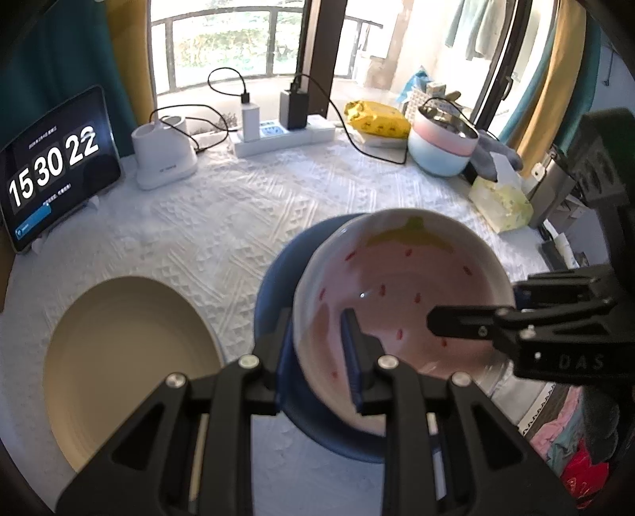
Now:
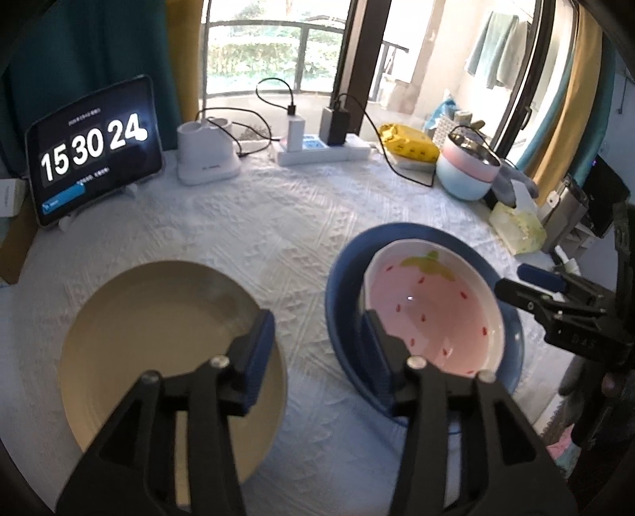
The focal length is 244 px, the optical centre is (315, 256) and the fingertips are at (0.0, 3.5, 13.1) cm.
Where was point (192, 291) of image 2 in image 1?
[149, 305]
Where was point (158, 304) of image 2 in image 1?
[120, 320]
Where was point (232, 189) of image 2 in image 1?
[188, 189]
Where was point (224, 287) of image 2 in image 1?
[173, 300]
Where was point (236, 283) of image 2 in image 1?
[180, 295]
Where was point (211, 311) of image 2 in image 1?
[165, 324]
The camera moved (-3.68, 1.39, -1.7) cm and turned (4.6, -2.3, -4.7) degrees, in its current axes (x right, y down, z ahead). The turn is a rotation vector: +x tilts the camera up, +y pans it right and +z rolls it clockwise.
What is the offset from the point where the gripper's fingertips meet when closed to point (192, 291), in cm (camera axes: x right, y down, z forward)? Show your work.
Match in image 1: (149, 305)
Lens distortion: too large to triangulate
Depth by eye ~ 19.1 cm
Right of the camera ~ -10.7 cm
Down from the camera ~ 3.1 cm
From the fingertips = (right, down, depth) - fingertips = (-10.7, 3.1, 19.1) - (0.0, 3.5, 13.1) = (-10.7, -0.4, 6.0) cm
Is that point where the fingertips would close? no
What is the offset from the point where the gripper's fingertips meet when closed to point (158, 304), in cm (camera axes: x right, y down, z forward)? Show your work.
Match in image 1: (120, 320)
Lens distortion: too large to triangulate
Depth by eye ~ 18.1 cm
Right of the camera ~ -14.0 cm
Down from the camera ~ 4.3 cm
From the fingertips = (right, down, depth) - fingertips = (-14.0, 4.3, 18.1) - (0.0, 3.5, 13.1) = (-14.0, 0.8, 5.0) cm
Is that point where the fingertips would close? no
